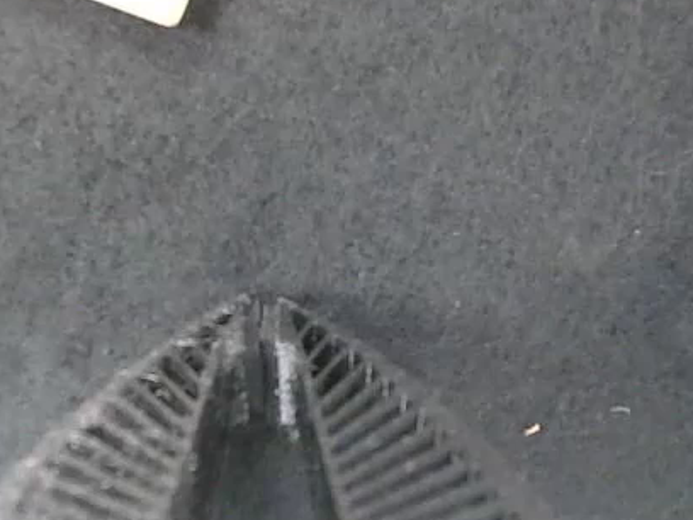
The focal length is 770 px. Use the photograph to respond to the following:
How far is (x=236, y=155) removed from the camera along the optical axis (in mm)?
118

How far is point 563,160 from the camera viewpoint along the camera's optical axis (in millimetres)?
126

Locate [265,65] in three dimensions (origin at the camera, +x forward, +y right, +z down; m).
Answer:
(0.118, -0.012, -0.030)

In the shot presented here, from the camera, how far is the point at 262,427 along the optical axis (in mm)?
122

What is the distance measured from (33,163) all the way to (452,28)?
6.8 cm

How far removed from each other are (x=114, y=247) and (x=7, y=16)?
0.038 meters

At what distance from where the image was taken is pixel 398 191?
0.122 m

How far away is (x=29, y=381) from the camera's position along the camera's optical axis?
114 mm

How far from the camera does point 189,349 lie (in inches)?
4.22

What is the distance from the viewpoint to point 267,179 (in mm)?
119

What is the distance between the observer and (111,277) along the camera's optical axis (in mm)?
116

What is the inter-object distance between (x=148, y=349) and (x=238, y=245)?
0.82 inches

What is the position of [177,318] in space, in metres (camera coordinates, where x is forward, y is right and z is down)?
(0.117, -0.026, 0.009)

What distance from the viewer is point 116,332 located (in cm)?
11.6

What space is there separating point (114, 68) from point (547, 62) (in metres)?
0.069

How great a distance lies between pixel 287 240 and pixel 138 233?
0.023 metres

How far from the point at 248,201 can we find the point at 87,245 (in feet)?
0.083

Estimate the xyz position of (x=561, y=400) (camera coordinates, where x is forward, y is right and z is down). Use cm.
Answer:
(12.8, 3.5, 2.3)
